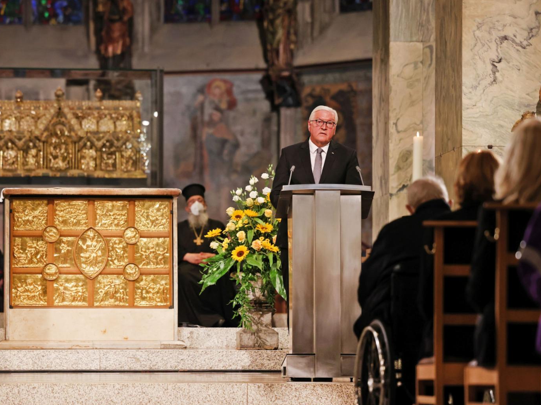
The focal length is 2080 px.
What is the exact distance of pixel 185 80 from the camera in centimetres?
3344

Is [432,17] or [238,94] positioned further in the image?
[238,94]

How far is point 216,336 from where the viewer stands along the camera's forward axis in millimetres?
16675

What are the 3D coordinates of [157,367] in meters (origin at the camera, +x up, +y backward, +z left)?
(-1.20, -15.18, 0.82)

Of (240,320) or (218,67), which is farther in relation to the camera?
(218,67)

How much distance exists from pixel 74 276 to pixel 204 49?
17572 mm

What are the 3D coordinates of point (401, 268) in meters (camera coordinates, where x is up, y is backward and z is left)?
(-0.31, -9.70, -0.61)

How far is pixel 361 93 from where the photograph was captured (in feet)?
103

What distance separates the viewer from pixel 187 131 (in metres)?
33.3

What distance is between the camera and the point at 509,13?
14.3 metres

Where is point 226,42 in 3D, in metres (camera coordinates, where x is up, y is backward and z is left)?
(2.58, -33.51, 0.71)

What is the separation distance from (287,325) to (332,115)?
2.34 metres

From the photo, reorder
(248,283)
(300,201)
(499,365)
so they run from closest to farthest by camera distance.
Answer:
(499,365) → (300,201) → (248,283)

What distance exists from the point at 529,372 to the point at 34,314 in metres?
9.14

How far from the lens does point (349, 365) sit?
12430 millimetres

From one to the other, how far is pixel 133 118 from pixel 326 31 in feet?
25.5

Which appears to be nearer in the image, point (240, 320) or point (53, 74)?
point (240, 320)

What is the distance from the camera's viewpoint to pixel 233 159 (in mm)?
33018

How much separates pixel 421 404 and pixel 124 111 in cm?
1695

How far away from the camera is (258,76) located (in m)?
33.1

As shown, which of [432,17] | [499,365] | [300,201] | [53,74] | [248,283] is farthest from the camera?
[53,74]

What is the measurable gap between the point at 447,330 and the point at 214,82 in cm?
2497

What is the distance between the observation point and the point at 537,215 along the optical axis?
6584 millimetres
